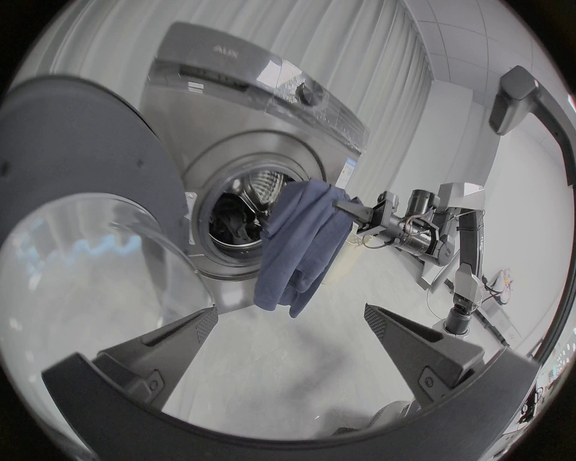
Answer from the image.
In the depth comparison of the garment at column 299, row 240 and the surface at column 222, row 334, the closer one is the garment at column 299, row 240.
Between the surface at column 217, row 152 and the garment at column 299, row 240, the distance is 23 centimetres.
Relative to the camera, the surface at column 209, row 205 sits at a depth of 31 centimetres.
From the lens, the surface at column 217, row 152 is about 26 centimetres away.
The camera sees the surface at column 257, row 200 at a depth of 72 centimetres.
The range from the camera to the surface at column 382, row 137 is 132 centimetres.
